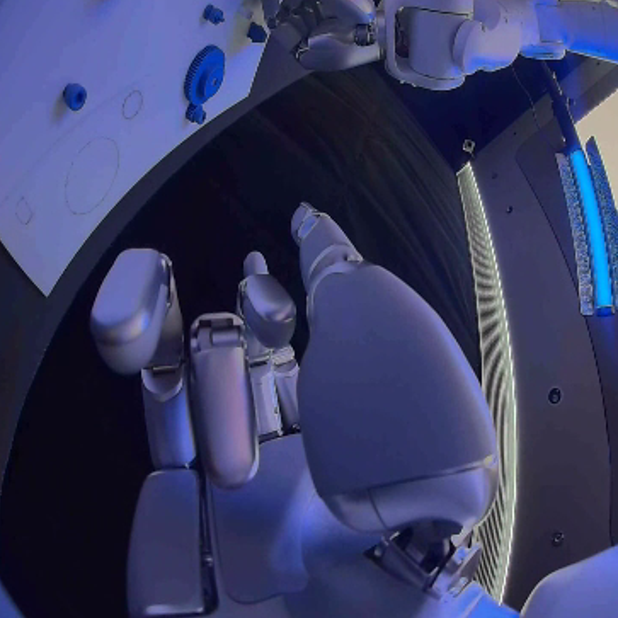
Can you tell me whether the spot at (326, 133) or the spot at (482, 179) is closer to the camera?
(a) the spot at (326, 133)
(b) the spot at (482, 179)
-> a
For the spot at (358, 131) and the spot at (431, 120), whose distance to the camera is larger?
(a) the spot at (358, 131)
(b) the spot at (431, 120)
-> b
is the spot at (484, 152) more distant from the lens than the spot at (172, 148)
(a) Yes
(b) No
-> a
